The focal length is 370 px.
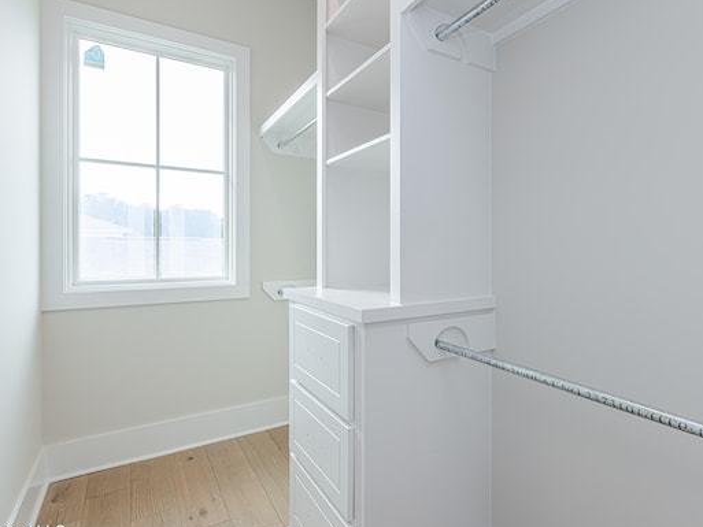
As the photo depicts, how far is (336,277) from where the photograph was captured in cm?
151

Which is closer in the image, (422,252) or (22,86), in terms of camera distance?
(422,252)

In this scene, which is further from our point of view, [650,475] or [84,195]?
[84,195]

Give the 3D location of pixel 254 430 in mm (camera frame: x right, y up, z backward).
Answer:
(-593, -1045, -2371)

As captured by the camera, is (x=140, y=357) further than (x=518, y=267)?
Yes

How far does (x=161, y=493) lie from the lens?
1.81 metres

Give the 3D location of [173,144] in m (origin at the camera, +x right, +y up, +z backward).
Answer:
(-1.02, 0.69, -2.27)

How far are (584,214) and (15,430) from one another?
2.14 m

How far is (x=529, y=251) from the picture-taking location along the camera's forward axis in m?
1.12

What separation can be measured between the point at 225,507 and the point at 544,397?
146cm

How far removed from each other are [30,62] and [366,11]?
4.91 ft

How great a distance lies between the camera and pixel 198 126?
2332mm

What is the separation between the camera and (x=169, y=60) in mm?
2260

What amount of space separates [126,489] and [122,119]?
1893 mm

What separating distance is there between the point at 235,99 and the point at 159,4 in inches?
22.9

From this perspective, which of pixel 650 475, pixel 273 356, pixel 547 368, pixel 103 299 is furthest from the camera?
pixel 273 356

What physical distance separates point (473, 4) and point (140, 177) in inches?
75.2

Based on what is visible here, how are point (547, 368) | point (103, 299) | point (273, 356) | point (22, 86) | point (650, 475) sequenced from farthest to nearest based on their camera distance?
point (273, 356) > point (103, 299) > point (22, 86) > point (547, 368) > point (650, 475)

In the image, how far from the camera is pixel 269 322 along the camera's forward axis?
2455 mm

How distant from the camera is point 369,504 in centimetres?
102

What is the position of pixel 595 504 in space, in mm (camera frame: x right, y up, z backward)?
(665, -655, -945)

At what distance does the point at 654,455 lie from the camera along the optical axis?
815mm

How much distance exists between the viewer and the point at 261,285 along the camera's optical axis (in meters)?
2.43
